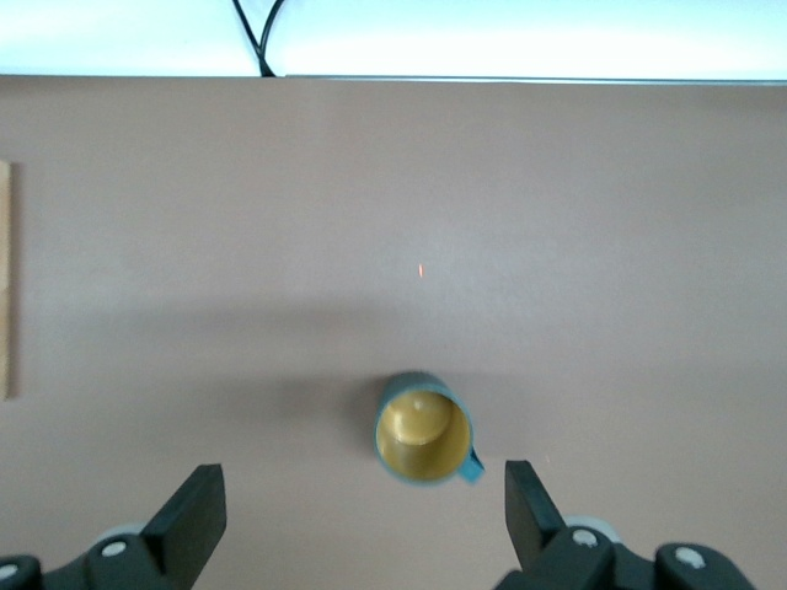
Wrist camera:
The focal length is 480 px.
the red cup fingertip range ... Not in this picture
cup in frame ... Yes
